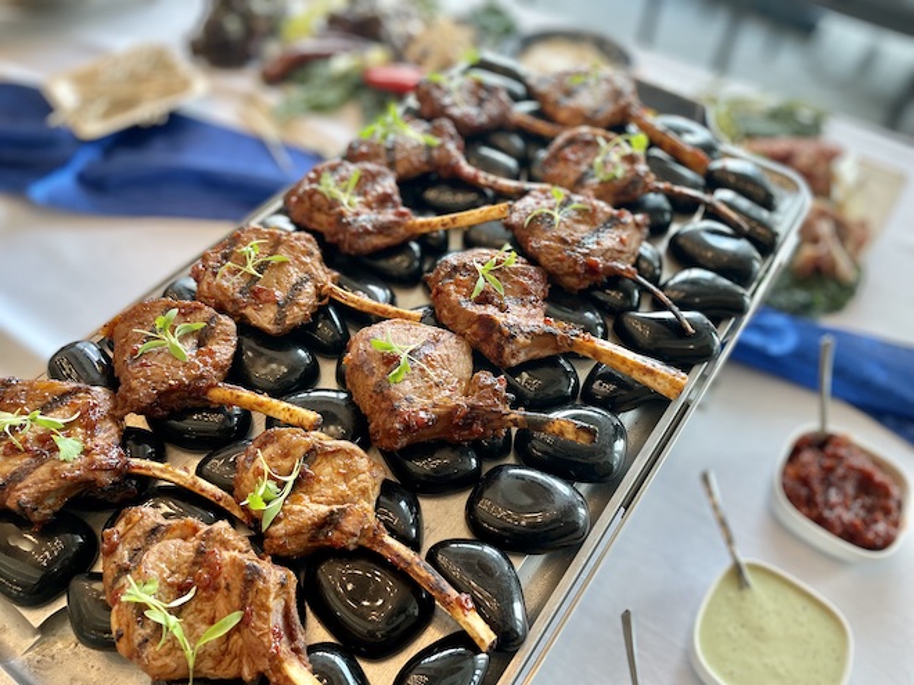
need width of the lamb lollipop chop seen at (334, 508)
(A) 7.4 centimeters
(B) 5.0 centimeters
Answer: B
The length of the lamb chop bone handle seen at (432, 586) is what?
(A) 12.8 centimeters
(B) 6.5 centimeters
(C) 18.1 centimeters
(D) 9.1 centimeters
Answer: B
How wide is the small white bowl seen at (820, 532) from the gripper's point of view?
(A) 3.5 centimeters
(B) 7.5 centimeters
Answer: B
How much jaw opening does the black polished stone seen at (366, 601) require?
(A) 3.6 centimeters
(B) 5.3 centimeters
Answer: A
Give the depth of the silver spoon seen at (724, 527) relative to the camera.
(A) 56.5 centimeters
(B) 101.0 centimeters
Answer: A
